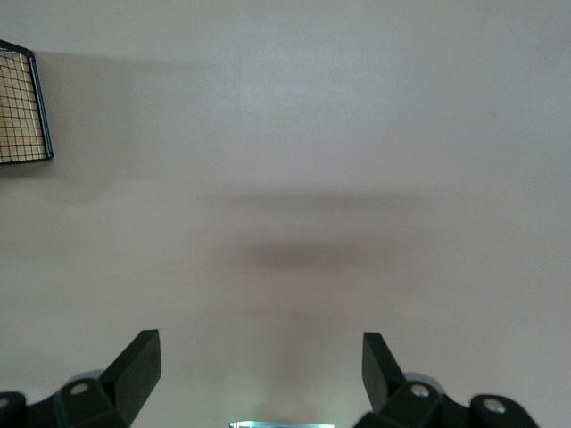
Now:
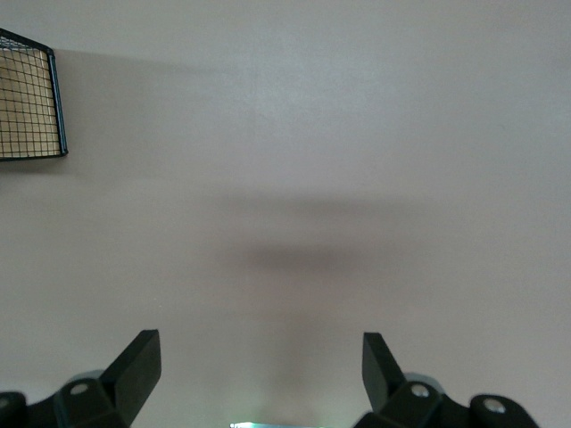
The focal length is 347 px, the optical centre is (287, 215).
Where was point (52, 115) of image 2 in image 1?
[35, 118]
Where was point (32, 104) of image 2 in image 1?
[13, 108]
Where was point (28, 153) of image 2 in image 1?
[11, 158]
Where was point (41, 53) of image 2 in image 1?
[20, 56]
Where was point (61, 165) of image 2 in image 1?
[47, 169]
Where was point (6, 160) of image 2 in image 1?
out of view
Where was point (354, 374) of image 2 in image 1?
[351, 369]
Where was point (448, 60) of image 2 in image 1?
[434, 47]
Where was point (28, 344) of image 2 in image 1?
[24, 349]
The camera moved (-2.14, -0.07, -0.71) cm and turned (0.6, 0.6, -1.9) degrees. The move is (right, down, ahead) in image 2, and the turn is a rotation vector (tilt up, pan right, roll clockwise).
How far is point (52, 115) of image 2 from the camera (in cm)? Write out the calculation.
Match in image 1: (35, 118)
Lens distortion: small
Without the rotation = (35, 118) rotated by (-0.6, -0.6, 1.9) degrees = (34, 113)
Shift in x = 34 − 52 = -18 px
Pixels from centre = 34 − 287 = -253 px
Depth = (focal length × move right − pixels from centre × move ahead) ÷ shift = (347 × (-2.14) − (-253) × (-0.71)) ÷ (-18) = (-742.58 − 179.63) ÷ (-18) = -922.21 ÷ (-18) = 51.2 cm
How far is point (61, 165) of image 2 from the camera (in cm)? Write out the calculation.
Match in image 1: (47, 169)
Lens distortion: small
Without the rotation = (47, 169) rotated by (-0.6, -0.6, 1.9) degrees = (44, 164)
Shift in x = 44 − 61 = -17 px
Pixels from centre = 44 − 287 = -243 px
Depth = (focal length × move right − pixels from centre × move ahead) ÷ shift = (347 × (-2.14) − (-243) × (-0.71)) ÷ (-17) = (-742.58 − 172.53) ÷ (-17) = -915.11 ÷ (-17) = 53.8 cm
